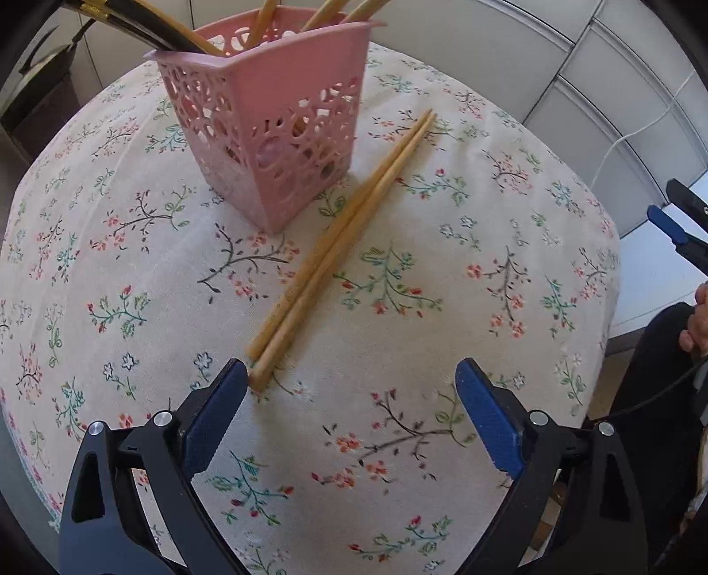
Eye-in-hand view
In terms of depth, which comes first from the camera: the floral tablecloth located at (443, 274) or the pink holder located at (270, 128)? the pink holder
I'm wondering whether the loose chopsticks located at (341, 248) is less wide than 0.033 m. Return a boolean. true
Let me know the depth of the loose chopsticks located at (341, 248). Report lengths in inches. 5.4 in
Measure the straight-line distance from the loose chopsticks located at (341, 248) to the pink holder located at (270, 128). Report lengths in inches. 2.8 in
